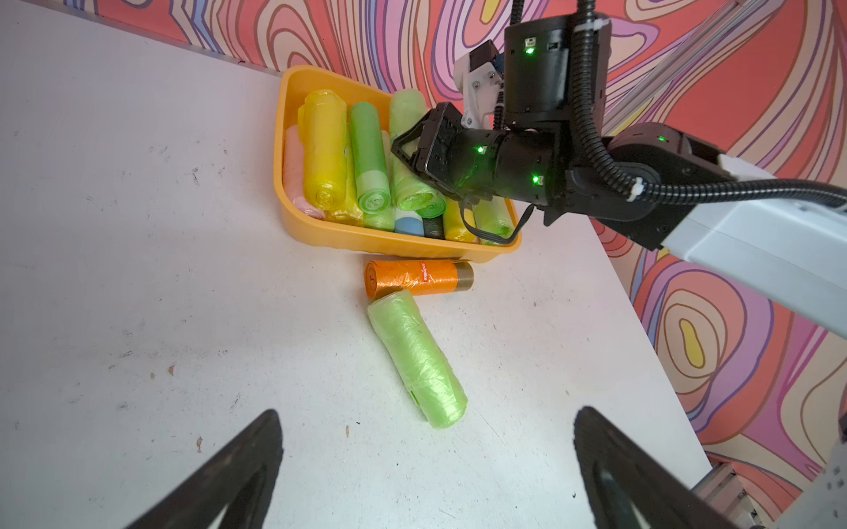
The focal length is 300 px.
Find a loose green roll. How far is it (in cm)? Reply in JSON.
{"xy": [417, 362], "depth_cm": 31.6}
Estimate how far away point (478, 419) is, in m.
0.37
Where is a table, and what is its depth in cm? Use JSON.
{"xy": [137, 229], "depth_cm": 28.7}
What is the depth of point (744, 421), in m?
0.55
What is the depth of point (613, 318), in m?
0.60
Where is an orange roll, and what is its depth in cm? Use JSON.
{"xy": [413, 277], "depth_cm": 36.7}
